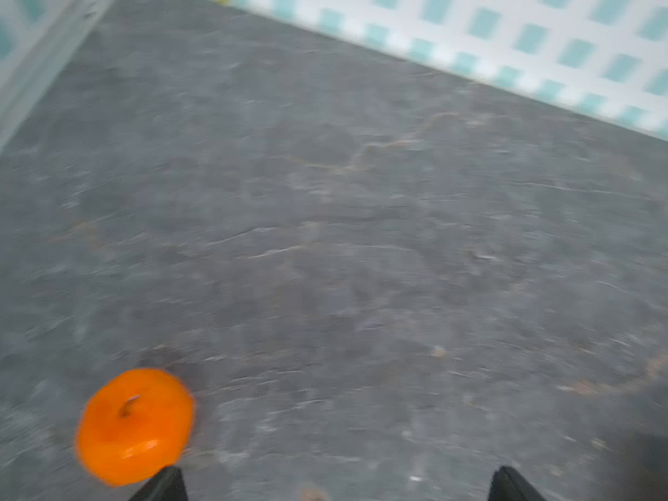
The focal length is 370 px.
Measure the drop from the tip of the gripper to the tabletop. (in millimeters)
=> I'd estimate 169 millimetres.
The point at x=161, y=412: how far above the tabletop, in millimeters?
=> Its height is 39 millimetres.
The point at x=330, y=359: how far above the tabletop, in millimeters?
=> Its height is 0 millimetres.
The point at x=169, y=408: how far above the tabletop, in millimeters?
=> It's 37 millimetres up.
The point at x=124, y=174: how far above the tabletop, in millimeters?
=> It's 0 millimetres up.
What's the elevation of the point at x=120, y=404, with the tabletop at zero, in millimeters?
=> It's 41 millimetres up.
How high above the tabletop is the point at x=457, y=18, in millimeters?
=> It's 36 millimetres up.
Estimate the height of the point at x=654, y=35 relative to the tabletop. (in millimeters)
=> Its height is 80 millimetres.
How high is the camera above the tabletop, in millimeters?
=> The camera is at 275 millimetres.
